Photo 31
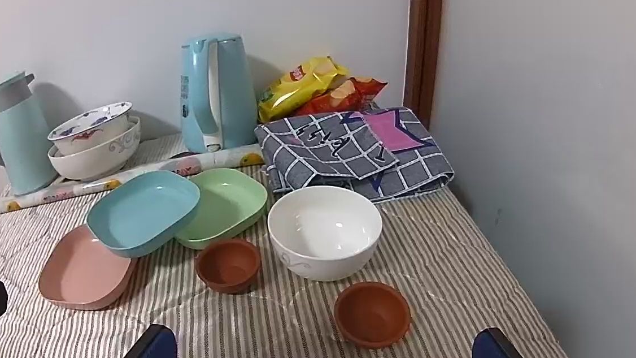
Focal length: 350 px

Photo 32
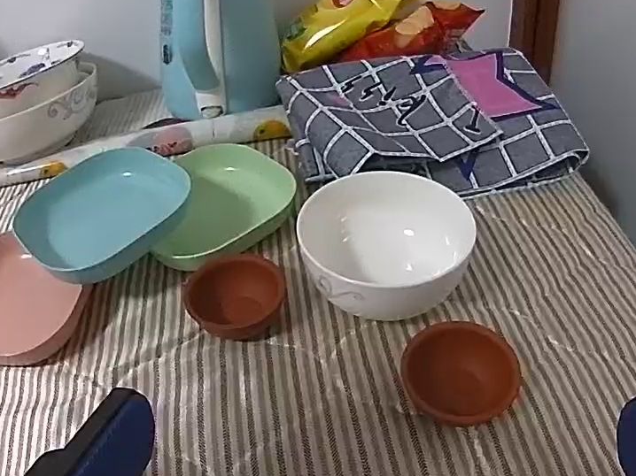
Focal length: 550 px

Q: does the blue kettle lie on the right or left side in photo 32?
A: left
